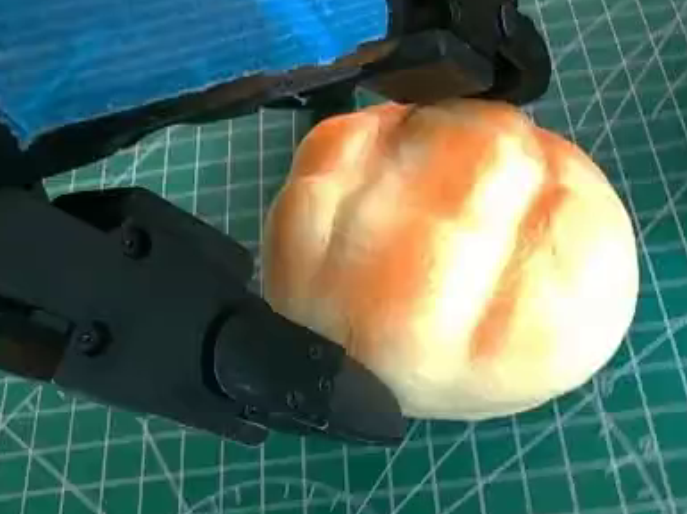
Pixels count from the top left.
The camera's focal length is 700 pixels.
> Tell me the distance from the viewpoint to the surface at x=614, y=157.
It's roughly 7.3 inches from the lens.
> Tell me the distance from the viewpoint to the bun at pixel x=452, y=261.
It's roughly 5.2 inches from the lens.
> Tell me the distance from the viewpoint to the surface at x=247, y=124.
It's roughly 8.5 inches from the lens.
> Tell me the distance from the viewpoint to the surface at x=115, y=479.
It's roughly 6.8 inches from the lens.
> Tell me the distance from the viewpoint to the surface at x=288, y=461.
It's roughly 6.5 inches from the lens.
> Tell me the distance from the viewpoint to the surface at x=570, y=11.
It's roughly 8.3 inches from the lens.
